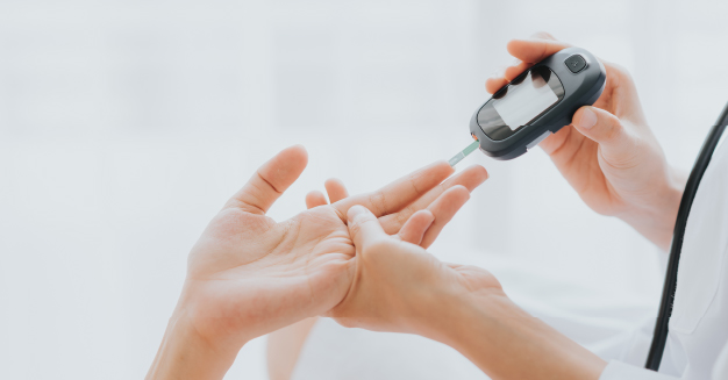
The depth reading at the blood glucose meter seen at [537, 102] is 40.4 centimetres.
